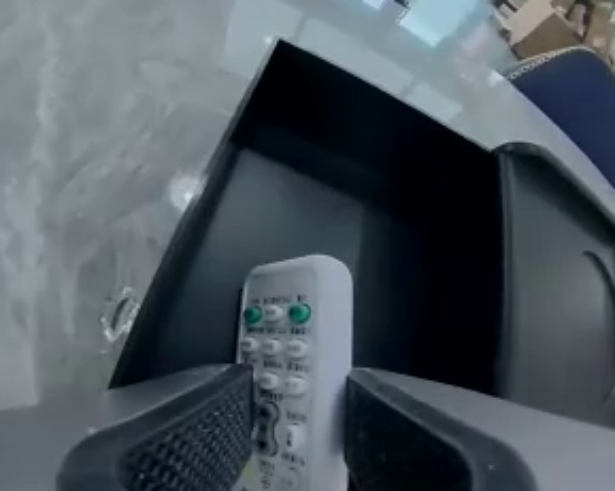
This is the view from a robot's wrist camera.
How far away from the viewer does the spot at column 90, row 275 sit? 12.1 centimetres from the camera.
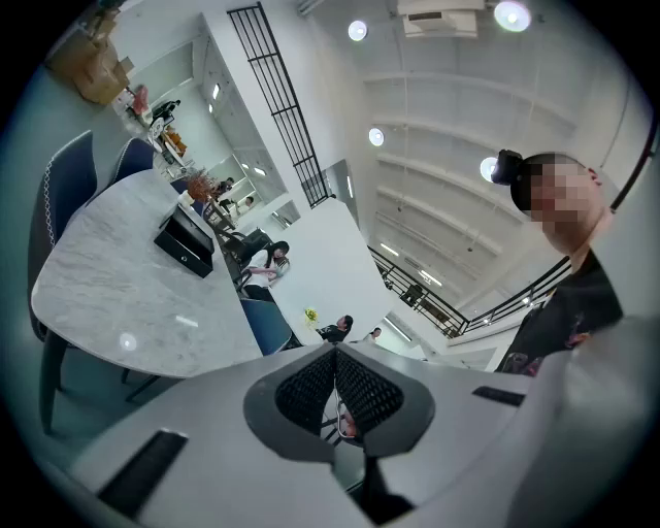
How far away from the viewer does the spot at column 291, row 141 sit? 338.6 centimetres from the camera.
